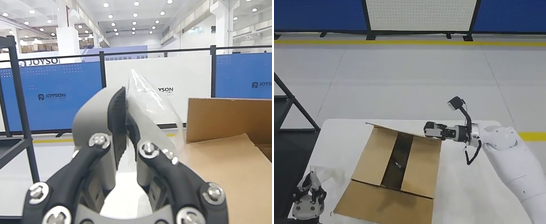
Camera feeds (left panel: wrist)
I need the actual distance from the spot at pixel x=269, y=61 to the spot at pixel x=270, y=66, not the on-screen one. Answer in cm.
6.8 cm
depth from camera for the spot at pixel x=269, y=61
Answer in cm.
240.4 cm
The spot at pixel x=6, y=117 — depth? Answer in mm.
2431 mm
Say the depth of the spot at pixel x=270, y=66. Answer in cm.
241.9 cm
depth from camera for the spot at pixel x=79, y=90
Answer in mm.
2394 mm
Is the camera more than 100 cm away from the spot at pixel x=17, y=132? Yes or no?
yes
